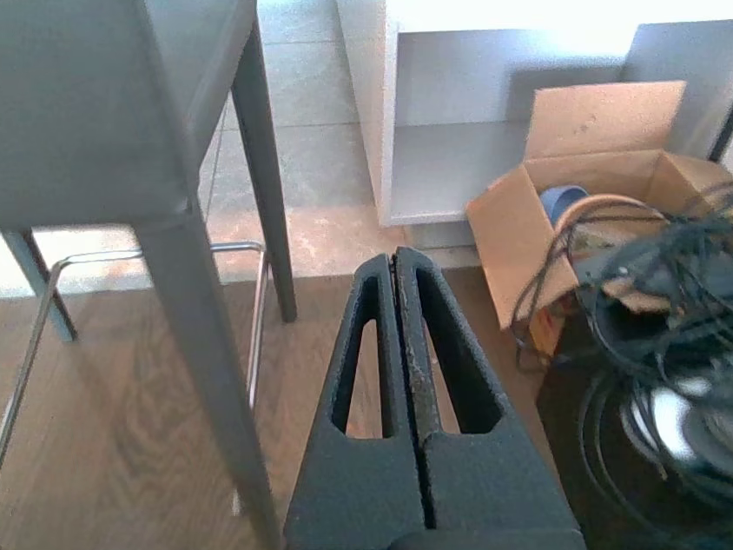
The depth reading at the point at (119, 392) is 85 cm.
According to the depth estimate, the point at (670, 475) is 50 cm from the camera.
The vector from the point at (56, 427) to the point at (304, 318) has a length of 41 cm.
